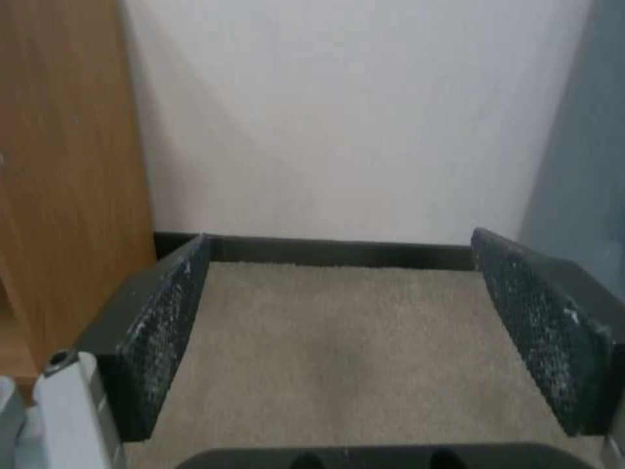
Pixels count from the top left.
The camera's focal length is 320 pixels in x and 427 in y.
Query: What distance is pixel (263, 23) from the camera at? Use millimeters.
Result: That's 563 millimeters.
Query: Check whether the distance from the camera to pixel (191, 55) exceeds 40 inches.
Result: no
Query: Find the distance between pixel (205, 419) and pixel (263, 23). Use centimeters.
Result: roughly 51.5 centimeters
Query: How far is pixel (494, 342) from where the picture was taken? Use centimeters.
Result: That's 64.4 centimeters.
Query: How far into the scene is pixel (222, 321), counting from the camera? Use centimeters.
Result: About 63.6 centimeters from the camera.
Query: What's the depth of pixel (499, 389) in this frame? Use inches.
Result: That's 22.4 inches.
